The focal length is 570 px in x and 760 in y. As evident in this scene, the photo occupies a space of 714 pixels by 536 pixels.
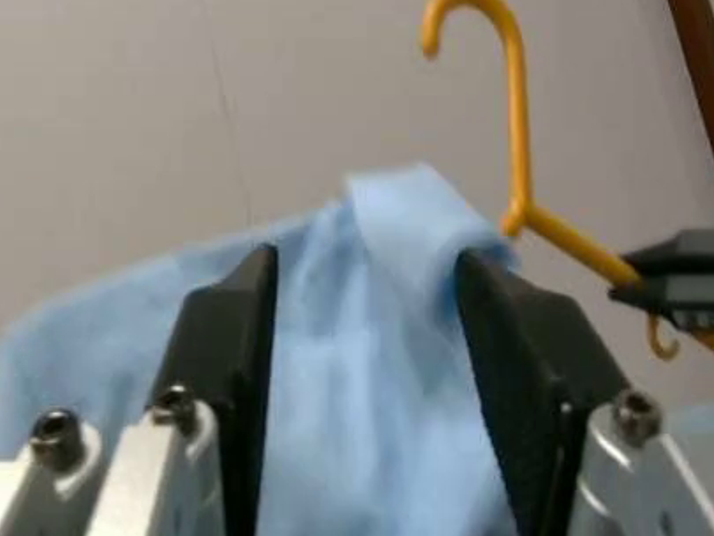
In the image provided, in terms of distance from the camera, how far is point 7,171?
705 mm

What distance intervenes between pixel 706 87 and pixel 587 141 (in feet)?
0.707

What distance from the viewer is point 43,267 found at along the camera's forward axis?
2.281 feet

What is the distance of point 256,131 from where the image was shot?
0.784 metres

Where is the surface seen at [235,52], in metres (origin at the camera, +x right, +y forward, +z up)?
(-0.172, 0.795, 0.225)

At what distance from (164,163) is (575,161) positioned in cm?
59.7

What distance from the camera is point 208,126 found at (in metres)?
0.769

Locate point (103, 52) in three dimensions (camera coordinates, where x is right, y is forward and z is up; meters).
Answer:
(-0.345, 0.756, 0.219)

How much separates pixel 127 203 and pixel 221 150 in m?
0.134

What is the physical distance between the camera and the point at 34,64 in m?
0.734

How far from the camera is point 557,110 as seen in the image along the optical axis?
0.890 meters

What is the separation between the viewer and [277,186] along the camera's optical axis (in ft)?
2.555

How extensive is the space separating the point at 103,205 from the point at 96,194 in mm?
14

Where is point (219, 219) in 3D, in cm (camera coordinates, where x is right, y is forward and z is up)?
(-18.5, 75.3, 4.8)

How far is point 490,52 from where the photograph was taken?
2.876 ft

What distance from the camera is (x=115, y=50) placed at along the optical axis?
76.0 cm

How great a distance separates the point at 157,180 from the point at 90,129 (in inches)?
4.00

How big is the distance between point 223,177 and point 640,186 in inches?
24.51
